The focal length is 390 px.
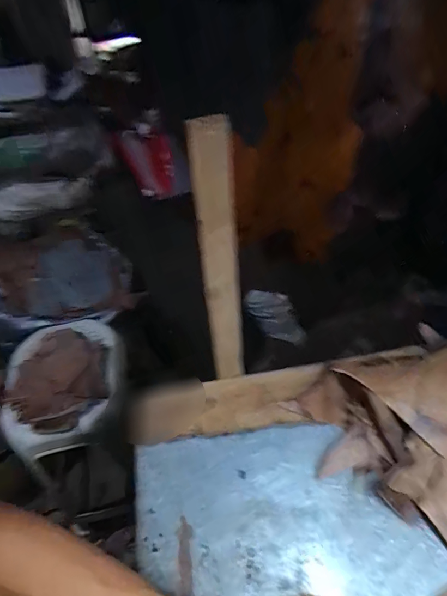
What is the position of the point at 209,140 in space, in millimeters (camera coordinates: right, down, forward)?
(-12, -138, 339)

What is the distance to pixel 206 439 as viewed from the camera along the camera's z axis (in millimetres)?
532

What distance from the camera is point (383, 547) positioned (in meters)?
0.445

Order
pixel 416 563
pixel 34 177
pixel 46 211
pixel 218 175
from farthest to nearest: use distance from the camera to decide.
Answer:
1. pixel 46 211
2. pixel 34 177
3. pixel 416 563
4. pixel 218 175

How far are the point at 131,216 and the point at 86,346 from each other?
50.8 cm

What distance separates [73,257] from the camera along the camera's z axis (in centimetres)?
127.6

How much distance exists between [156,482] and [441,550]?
339mm

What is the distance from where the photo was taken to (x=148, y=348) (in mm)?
1362

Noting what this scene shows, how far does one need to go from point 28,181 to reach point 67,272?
0.296m

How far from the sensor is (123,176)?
1.112 meters

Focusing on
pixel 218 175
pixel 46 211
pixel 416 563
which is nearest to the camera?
pixel 218 175

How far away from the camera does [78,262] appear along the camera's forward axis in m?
1.271

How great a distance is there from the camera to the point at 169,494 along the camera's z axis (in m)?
0.484

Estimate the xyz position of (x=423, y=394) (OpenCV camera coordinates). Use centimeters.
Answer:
(25.9, 12.5, 50.4)

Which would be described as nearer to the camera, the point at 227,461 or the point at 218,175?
the point at 218,175

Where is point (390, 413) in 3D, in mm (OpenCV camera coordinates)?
(212, 146, 494)

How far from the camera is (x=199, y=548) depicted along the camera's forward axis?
1.488ft

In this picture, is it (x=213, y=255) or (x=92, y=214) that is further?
(x=92, y=214)

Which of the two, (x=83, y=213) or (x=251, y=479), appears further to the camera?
(x=83, y=213)

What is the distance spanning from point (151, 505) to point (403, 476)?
1.023 feet

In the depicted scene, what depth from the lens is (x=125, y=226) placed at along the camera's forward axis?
4.240ft

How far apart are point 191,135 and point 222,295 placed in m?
0.194

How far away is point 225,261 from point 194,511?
0.308 metres
